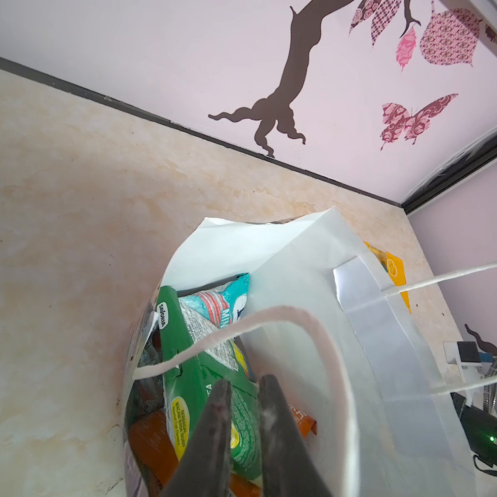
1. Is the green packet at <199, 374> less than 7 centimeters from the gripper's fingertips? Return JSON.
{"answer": false}
